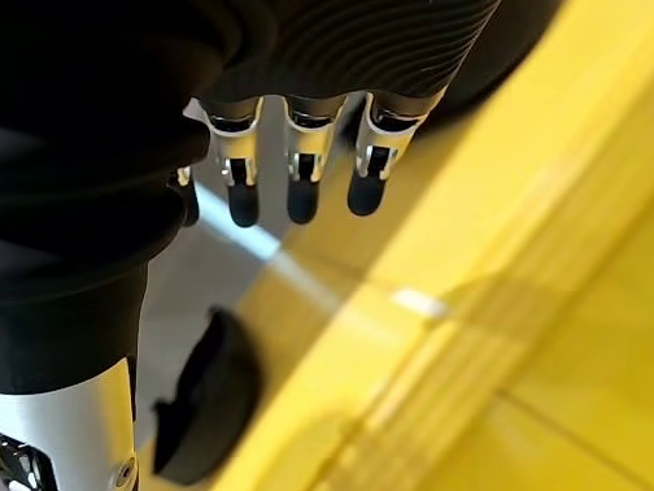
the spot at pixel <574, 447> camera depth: 18 centimeters.
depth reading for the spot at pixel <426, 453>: 23 centimeters.
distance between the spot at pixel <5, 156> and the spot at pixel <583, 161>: 24 centimeters.
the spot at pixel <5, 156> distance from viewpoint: 4 centimeters.
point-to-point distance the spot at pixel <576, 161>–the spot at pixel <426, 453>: 17 centimeters.
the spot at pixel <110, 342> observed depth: 7 centimeters.
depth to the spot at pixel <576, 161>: 22 centimeters.
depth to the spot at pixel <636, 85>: 22 centimeters.
